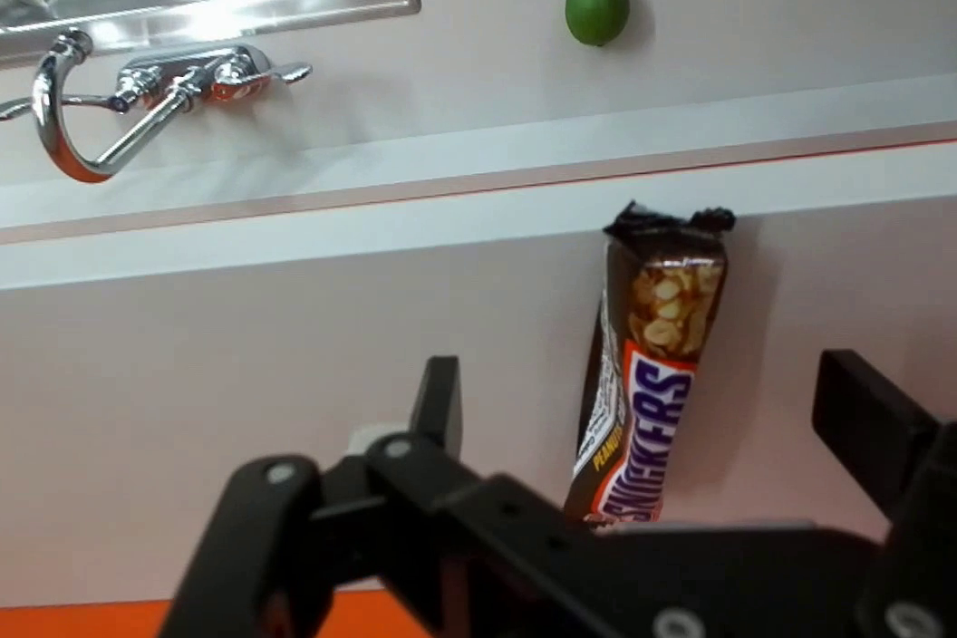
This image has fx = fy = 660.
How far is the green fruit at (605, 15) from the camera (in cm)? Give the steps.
Real size: about 5.8 cm
Edge pixels: (565, 15), (628, 15)
Size in the image = 628 - 565 = 63 px
Distance = focal length * real size / size in the image = 660 * 5.8 / 63 = 60.8 cm
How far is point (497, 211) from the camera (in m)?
0.194
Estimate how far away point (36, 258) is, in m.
0.208
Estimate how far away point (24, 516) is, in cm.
28.1
